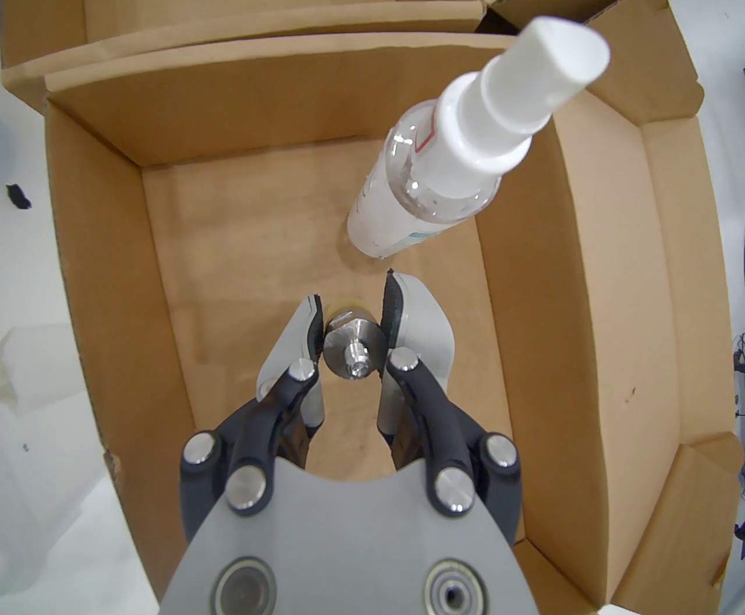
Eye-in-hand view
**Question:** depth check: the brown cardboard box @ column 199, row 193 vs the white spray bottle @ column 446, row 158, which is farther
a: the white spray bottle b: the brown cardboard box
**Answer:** b

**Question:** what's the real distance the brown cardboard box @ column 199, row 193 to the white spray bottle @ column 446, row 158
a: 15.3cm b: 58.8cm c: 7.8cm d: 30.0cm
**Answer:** a

